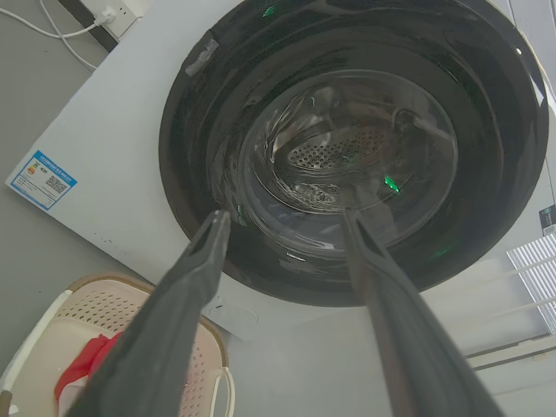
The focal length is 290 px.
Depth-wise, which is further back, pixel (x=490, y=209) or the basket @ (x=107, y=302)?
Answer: the basket @ (x=107, y=302)
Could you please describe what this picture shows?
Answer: A gripper's two grey fingers reach toward a white front-loading machine with a round dark door, with a beige laundry basket holding red and white items nearby.
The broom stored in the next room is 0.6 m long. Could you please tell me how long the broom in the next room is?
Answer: The broom is 0.6 m long.
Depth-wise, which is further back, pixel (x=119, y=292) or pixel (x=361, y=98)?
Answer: pixel (x=119, y=292)
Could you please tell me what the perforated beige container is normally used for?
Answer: It is normally used for holding or carrying laundry.
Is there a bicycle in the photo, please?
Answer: No, there is no bicycle in the photo.
